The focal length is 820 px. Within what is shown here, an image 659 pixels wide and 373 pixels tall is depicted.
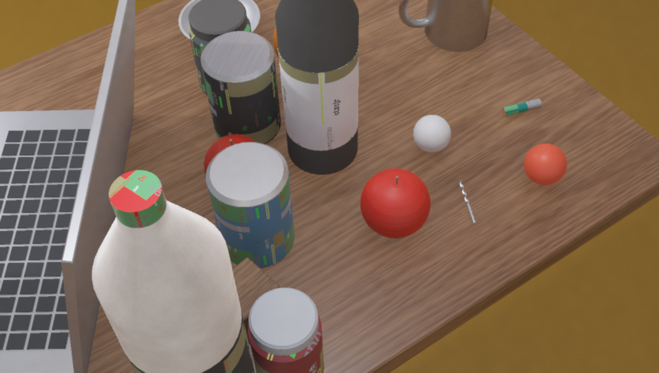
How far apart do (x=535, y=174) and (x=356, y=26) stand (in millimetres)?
244

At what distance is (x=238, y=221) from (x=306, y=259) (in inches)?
3.97

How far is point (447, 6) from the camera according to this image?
3.054ft

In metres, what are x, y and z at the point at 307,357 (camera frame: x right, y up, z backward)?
(-0.018, -0.137, -0.663)

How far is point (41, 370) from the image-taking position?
72.8 centimetres

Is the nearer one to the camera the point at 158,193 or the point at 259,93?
the point at 158,193

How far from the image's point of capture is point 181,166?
2.892ft

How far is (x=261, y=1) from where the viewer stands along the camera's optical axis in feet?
3.419

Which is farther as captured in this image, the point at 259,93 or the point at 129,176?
the point at 259,93

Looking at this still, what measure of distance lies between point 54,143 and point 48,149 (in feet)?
0.035

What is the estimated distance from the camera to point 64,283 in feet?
1.935

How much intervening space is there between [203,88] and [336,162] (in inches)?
7.43

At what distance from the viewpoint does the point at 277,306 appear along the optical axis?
2.179ft

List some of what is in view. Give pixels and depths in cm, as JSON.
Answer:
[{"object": "bottle", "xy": [169, 284], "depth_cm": 49.6}, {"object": "battery", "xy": [521, 107], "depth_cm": 91.0}, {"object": "laptop", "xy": [46, 211], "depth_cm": 83.3}, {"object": "can", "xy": [252, 203], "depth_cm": 71.5}]

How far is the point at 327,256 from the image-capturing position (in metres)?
0.808

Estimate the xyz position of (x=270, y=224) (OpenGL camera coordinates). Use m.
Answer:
(-0.054, -0.035, -0.746)

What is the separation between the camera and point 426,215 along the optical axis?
791mm

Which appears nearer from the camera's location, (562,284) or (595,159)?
(595,159)
